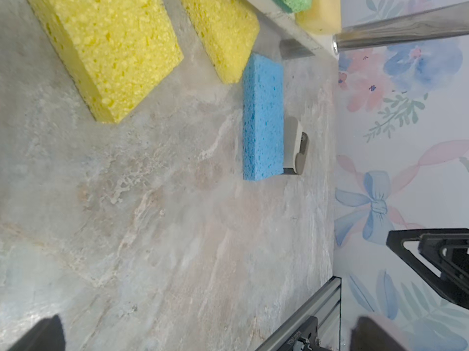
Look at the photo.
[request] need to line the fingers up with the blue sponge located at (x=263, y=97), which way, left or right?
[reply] right
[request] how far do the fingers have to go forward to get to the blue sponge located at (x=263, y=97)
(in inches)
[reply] 10.6 inches
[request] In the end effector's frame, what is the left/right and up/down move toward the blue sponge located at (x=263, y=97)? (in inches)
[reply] right by 2.4 inches, down by 1.0 inches
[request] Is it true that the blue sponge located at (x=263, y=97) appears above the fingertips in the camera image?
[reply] yes
